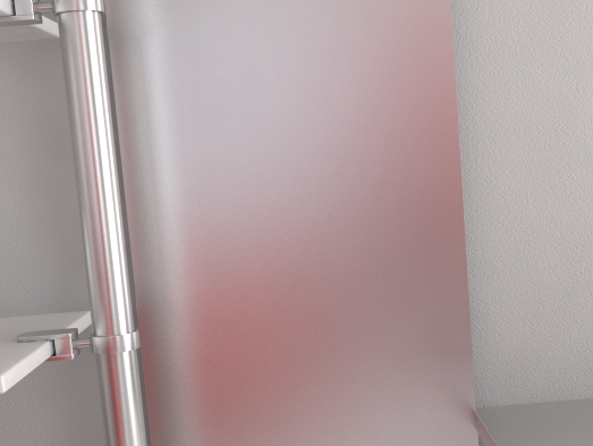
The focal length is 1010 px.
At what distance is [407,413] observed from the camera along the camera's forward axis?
182cm

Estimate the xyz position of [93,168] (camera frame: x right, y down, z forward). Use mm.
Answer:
(-302, -80, 1525)

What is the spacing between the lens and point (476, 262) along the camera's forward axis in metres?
1.87

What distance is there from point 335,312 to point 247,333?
0.53 feet

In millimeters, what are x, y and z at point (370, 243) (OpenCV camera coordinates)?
(132, 37, 1802)

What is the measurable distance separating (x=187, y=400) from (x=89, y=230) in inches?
17.3

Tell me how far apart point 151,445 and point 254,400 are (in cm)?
21

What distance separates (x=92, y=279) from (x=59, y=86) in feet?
1.56

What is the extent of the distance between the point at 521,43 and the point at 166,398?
36.0 inches

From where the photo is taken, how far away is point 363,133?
1.79 m

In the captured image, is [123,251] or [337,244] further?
[337,244]

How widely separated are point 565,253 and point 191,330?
710mm

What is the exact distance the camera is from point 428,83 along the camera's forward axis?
70.1 inches

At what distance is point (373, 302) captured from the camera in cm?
181

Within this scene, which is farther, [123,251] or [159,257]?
[159,257]

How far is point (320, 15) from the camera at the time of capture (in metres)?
1.78

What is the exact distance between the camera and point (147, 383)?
1825 millimetres

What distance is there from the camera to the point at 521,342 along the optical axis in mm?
1880

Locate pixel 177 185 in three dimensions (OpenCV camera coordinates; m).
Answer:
(-0.21, -0.07, 1.80)

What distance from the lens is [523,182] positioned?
73.2 inches

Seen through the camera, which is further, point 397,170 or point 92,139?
point 397,170
